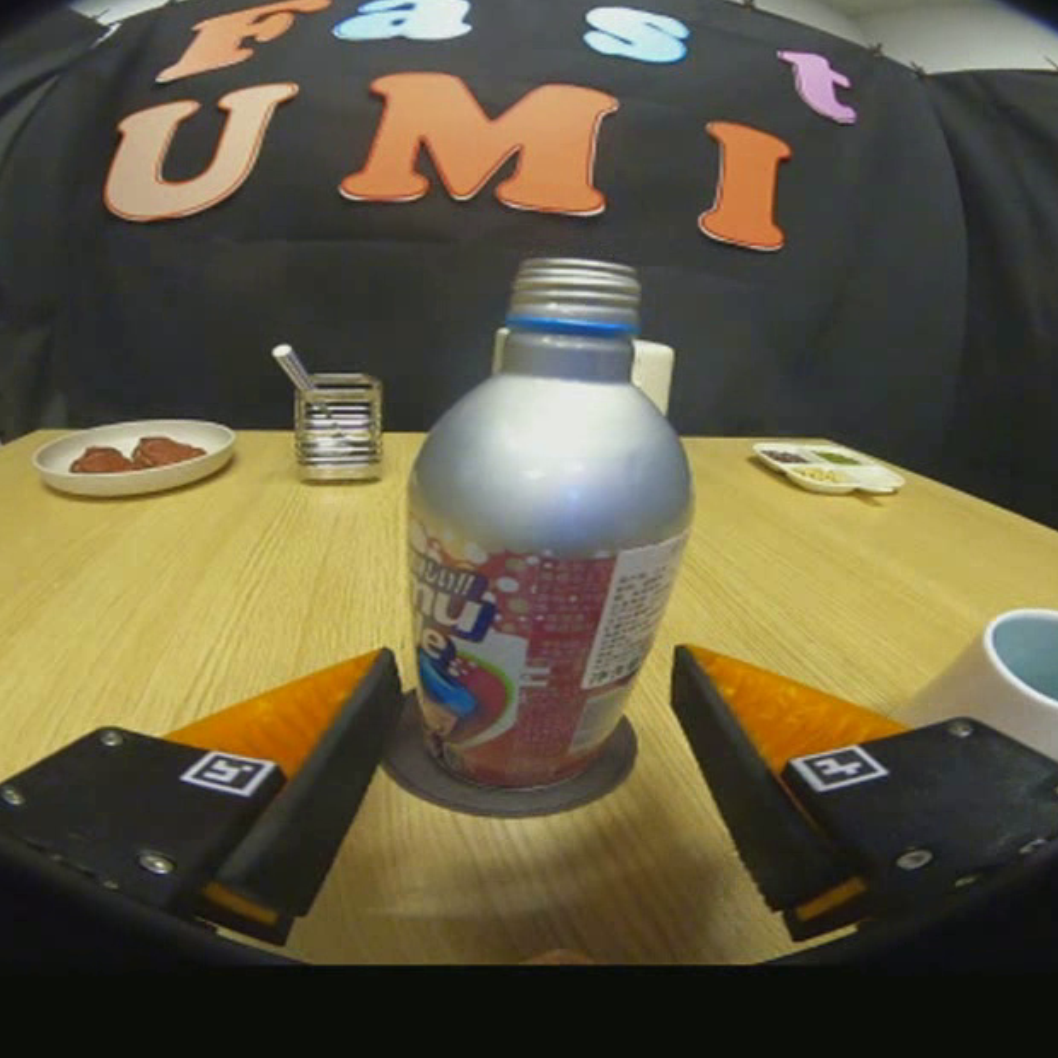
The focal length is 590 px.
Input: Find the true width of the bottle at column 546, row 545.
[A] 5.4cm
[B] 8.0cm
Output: A
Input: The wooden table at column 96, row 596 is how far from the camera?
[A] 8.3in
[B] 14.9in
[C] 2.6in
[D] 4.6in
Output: A
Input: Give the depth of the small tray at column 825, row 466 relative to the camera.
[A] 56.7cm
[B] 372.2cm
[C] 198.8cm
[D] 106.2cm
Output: A
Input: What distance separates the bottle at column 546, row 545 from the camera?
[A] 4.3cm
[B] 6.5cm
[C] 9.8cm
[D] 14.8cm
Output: C
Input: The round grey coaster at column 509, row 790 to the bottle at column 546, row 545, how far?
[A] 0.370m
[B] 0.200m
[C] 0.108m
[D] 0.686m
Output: C
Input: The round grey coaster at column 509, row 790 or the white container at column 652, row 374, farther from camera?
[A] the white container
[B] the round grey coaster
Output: A
